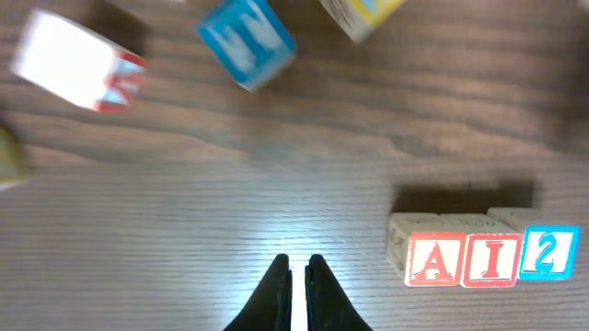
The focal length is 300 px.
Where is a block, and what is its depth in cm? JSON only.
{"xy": [242, 31], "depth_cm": 12.6}
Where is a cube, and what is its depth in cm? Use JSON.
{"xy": [359, 15], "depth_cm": 13.0}
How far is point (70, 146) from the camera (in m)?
0.159
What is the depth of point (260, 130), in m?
0.164
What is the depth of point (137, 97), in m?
0.157
